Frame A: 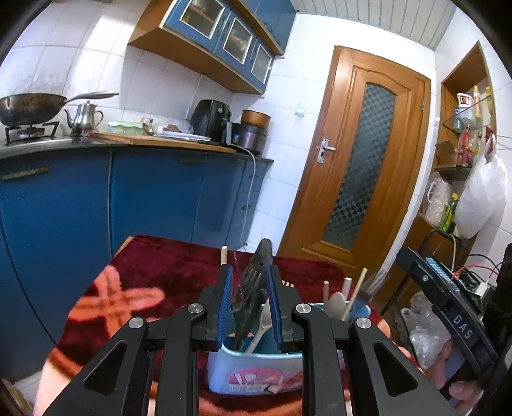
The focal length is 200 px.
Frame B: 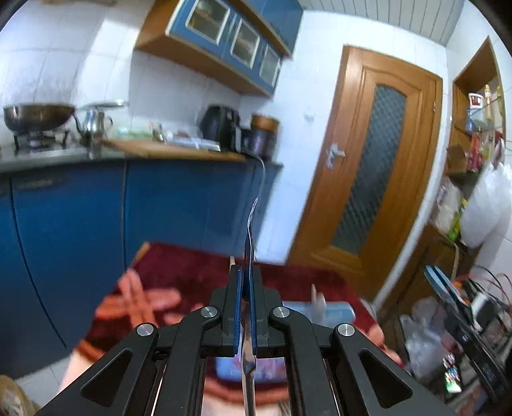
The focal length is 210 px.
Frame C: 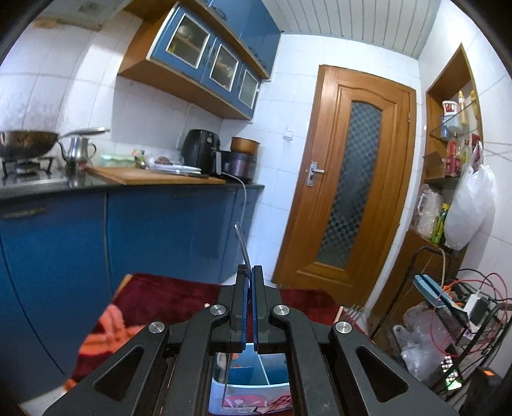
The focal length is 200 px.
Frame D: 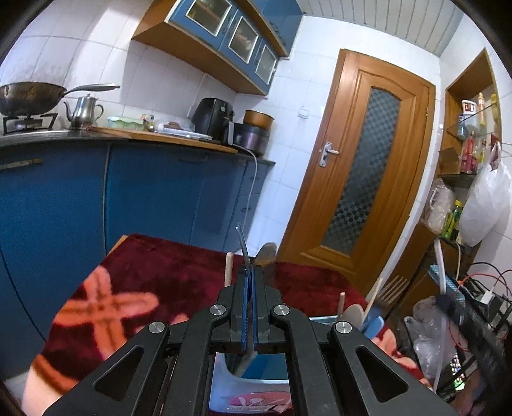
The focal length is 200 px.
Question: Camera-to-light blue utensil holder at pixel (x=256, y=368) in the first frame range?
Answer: 0.135 m.

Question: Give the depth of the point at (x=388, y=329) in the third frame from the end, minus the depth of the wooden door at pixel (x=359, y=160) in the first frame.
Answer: -0.672 m.

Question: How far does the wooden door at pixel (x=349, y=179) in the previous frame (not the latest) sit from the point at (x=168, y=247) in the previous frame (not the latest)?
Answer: 1.236 m.

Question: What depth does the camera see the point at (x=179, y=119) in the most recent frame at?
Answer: 1.130 m.

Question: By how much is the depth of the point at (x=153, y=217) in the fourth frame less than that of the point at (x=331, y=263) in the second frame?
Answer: 0.797 m.

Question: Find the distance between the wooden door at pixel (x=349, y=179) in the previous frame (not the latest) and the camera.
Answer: 1.283 m.

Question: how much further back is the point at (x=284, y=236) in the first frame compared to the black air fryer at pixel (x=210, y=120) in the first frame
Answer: 0.542 m.

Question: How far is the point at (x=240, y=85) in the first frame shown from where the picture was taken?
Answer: 1.257 m.

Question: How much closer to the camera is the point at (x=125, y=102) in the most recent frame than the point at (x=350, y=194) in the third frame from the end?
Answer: 0.608 m.

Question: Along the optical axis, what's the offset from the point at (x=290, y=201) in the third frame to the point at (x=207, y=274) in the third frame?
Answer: -0.317 m.

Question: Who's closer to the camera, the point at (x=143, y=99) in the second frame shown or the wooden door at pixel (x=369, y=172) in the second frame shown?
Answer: The point at (x=143, y=99) in the second frame shown.

